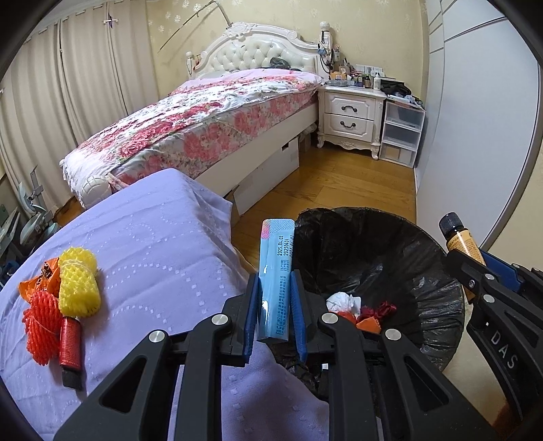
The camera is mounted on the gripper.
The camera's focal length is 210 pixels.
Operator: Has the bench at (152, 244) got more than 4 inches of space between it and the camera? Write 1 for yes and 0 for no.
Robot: 1
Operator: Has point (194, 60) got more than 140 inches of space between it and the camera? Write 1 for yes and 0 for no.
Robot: 0
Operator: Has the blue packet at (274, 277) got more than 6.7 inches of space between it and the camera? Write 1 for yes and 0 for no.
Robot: 0
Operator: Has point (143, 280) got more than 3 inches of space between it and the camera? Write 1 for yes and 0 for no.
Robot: 1
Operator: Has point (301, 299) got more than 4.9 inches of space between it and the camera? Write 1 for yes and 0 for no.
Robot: 0
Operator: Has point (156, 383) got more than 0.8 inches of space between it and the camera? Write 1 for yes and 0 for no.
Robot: 1
